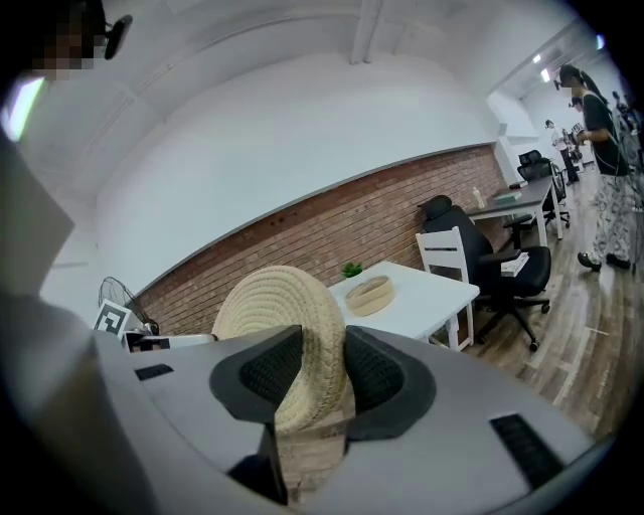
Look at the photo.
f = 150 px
the depth at the point at (369, 294), in m? Answer in JSON. -> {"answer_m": 0.572}
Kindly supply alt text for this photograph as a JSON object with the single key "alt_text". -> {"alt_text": "Wide-angle view of a two-fingered gripper grasping a cream woven object near a white table in an office-like room with a brick wall."}
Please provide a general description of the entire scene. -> A gripper with two dark fingers holds a cream-coloured woven object in a bright indoor workspace. Beyond it are a white table, a white chair, black office chairs and a wall that is brick below and white above. People are standing on the wood-look floor at the right.
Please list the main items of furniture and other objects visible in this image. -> Woven object, gripper, white table, round beige item, green plant, chairs, desk
am i right that the spot at (357, 117) is further from camera than the spot at (381, 287)
Answer in JSON. -> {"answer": true}
Pick the farther one: the spot at (291, 135) or the point at (276, 312). Answer in JSON. -> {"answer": "spot at (291, 135)"}
